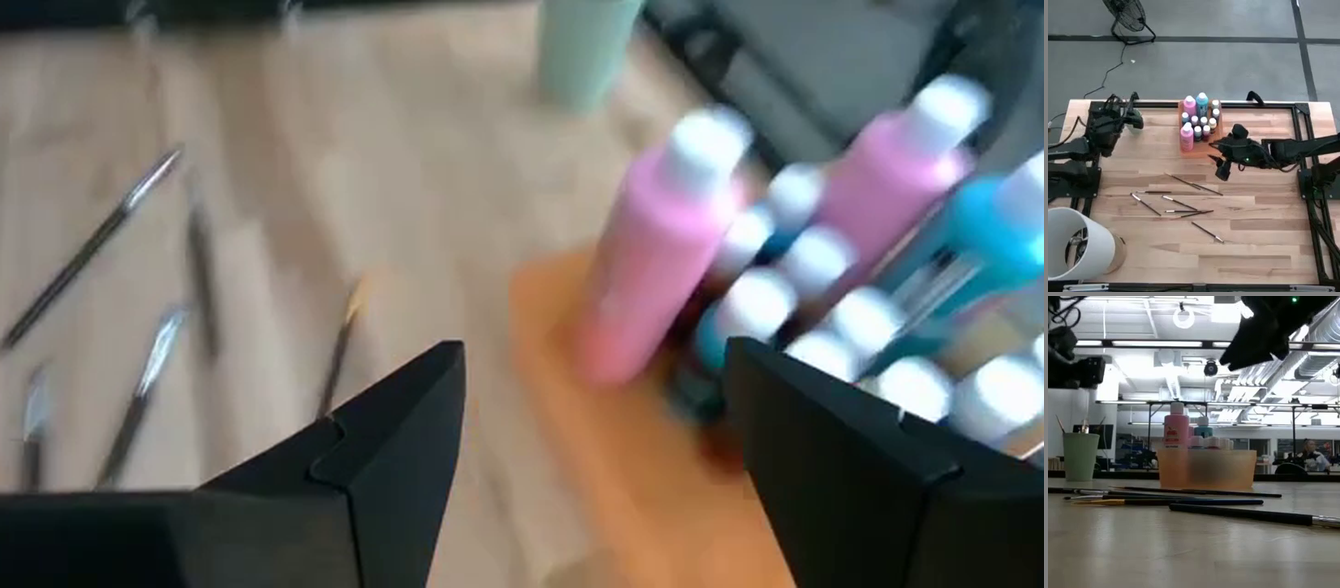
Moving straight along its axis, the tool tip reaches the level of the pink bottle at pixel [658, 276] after 13.6 centimeters.
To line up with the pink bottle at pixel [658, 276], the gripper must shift right.
